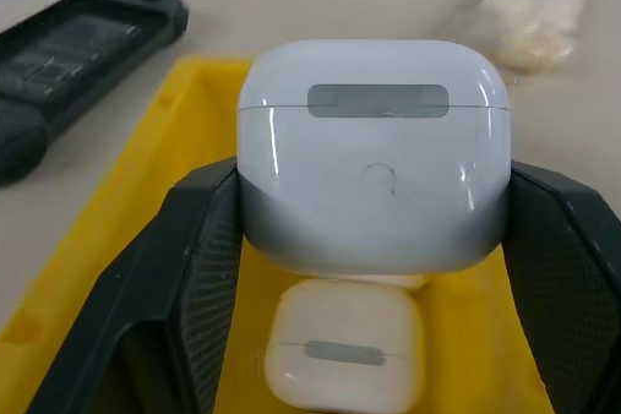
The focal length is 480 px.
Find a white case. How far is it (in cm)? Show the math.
Location: (344, 344)
Edge pixels: (268, 340), (421, 355)
Size in pixels = sqrt((421 - 268)**2 + (355 - 340)**2) = 154 px
True size ~ 5.1 cm
Depth = focal length * true size / size in pixels = 480 * 5.1 / 154 = 15.9 cm
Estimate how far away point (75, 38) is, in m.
0.359
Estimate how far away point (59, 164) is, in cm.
27.8
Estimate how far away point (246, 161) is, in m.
0.090
